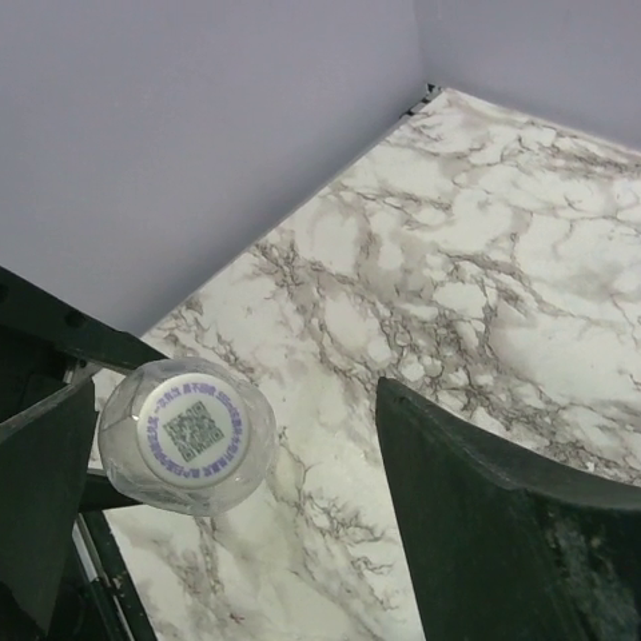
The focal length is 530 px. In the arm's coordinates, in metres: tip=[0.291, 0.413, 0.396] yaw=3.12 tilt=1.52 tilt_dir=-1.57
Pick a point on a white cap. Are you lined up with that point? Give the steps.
White cap: pixel (191, 423)
Where the gripper would land, going straight down: (412, 604)
Offset right in the picture ≈ -0.019 m
Offset up in the picture ≈ 0.000 m
Picture right, in the arm's axes = (cos(yaw), sin(yaw)) = (cos(3.12), sin(3.12)) = (-1.000, 0.022)
Picture up, in the arm's axes = (-sin(yaw), cos(yaw)) = (-0.022, -1.000)
Move = offset right × picture right + offset up × picture up = -0.019 × (-1.000, 0.022) + 0.000 × (-0.022, -1.000) = (0.019, 0.000) m
Goal = tip + move = (0.291, 0.413) + (0.019, 0.000) = (0.310, 0.413) m
Distance to move = √(0.019² + 0.000²) = 0.019 m
Lined up (within 0.02 m)? 0.019 < 0.02, so yes
